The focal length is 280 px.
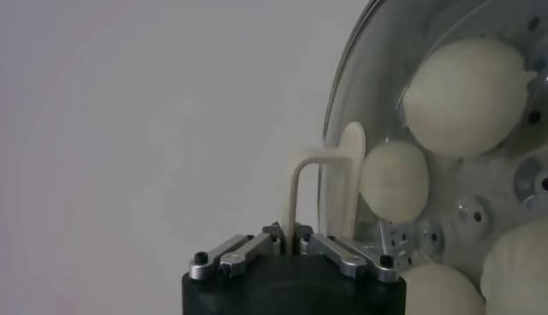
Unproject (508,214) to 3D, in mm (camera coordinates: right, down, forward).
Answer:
(140, 34, 168)

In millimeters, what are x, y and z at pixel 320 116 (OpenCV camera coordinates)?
(77, -71, 480)

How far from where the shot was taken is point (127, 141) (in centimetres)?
45.8

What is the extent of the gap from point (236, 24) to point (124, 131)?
246 mm

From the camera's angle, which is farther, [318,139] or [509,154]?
[318,139]

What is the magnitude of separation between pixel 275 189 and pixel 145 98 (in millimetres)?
261

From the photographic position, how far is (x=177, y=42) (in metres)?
0.423

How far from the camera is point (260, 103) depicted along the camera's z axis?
46.2 centimetres

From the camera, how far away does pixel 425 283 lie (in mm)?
195

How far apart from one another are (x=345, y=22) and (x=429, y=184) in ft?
1.037

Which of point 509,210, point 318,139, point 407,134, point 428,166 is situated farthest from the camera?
point 318,139

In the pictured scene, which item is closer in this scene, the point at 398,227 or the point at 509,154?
the point at 509,154

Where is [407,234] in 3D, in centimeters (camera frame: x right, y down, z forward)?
(12.3, 7.1, 26.2)

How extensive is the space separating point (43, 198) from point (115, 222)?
0.122 metres

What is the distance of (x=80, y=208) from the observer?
0.480m

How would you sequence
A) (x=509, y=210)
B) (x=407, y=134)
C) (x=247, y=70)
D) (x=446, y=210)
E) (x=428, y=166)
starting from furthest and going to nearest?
(x=247, y=70) → (x=407, y=134) → (x=428, y=166) → (x=446, y=210) → (x=509, y=210)

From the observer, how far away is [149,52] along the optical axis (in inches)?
16.66

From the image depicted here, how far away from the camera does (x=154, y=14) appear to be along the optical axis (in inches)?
16.13

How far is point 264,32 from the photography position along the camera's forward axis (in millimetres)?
433

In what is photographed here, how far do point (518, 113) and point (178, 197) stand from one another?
0.461 meters

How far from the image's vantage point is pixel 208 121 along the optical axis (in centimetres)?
46.0

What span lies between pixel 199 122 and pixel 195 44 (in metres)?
0.120
